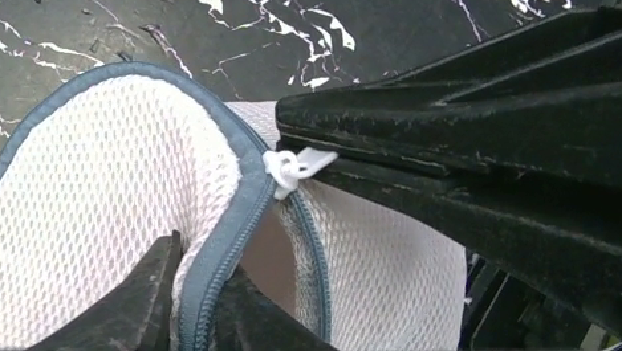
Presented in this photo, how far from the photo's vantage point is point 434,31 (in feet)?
1.242

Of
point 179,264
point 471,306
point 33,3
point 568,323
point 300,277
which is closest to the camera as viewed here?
point 179,264

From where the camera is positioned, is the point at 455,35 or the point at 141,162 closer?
the point at 141,162

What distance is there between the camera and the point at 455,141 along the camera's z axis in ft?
0.383

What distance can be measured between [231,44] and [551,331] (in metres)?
0.270

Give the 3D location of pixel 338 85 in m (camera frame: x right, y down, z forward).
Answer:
(0.015, -0.053, 0.349)

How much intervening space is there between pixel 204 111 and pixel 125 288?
0.198 ft

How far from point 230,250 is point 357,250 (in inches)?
2.08

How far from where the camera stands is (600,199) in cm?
10.7

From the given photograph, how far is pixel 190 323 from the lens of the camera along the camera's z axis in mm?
105

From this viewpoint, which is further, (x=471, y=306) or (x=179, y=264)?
(x=471, y=306)

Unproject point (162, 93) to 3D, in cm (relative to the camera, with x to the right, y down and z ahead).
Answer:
(-4.1, -2.3, 15.5)

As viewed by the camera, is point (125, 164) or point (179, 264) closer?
point (179, 264)

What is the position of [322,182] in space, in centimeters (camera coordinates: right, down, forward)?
(0.2, 0.2, 14.3)

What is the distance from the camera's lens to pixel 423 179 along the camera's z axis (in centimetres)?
12.4

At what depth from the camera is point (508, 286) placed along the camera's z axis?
385 millimetres

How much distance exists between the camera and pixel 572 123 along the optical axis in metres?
0.102

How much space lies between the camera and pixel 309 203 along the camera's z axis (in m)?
0.148

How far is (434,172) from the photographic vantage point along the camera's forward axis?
122mm

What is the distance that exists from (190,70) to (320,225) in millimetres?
192

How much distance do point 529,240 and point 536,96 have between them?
0.025 metres

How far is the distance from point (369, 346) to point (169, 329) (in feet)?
0.264

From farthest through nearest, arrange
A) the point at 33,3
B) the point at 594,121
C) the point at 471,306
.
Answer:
the point at 471,306 > the point at 33,3 > the point at 594,121
